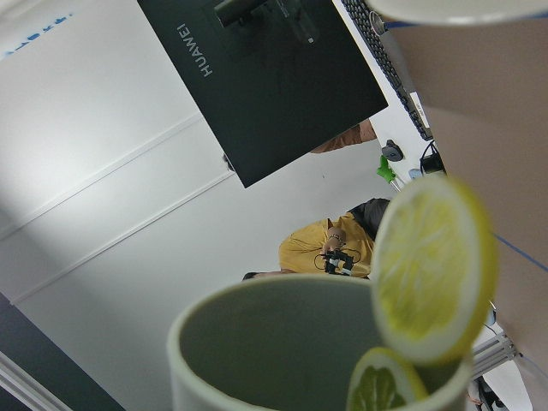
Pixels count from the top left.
Comparing the lemon at 432,266 and the surface at 153,128, the smaller distance from the camera belongs to the lemon at 432,266.
Between the surface at 412,320 and the surface at 501,119, the one that lies farther from the camera is the surface at 501,119.
Seen from the camera, the surface at 473,100 lies at a depth of 54 cm.
From the lens, the surface at 111,206 is about 263 cm away.
From the camera's viewpoint, the farther of the surface at 423,44 and the surface at 68,29 is the surface at 68,29.
The distance of the lemon at 432,266 from the surface at 501,119 is about 46 cm.
Taking depth into account, the surface at 153,128 and the surface at 423,44 are 218 cm apart.
